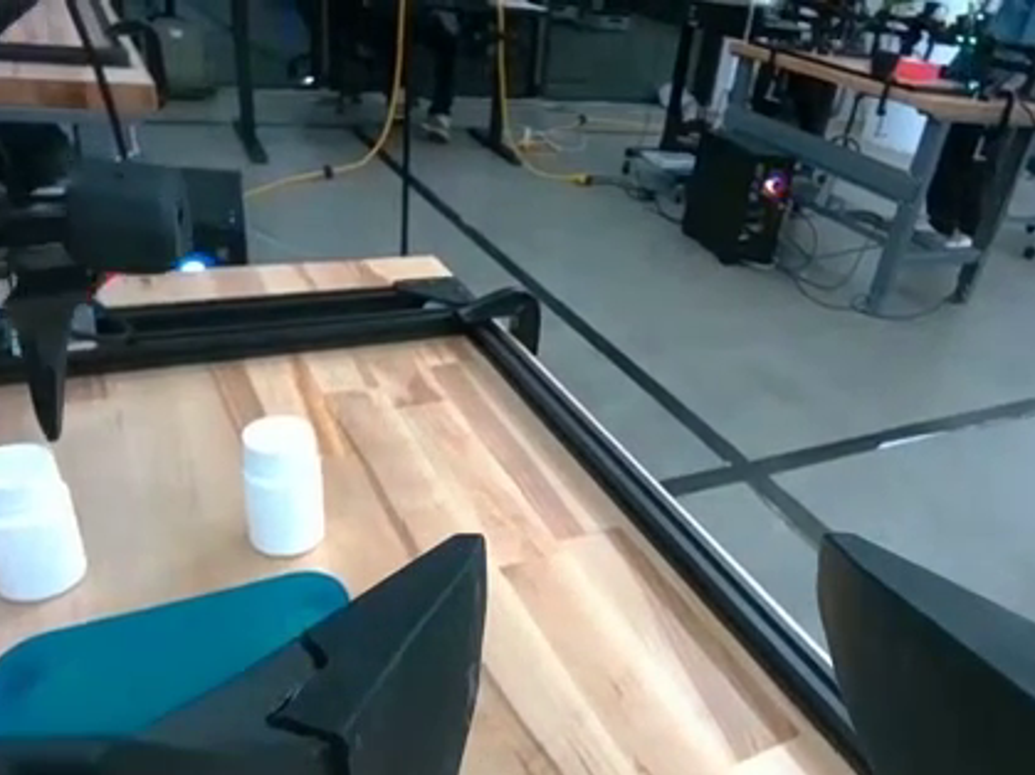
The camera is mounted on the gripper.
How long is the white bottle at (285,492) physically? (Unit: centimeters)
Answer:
Roughly 7.8cm
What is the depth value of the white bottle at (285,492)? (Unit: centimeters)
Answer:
Roughly 42.2cm
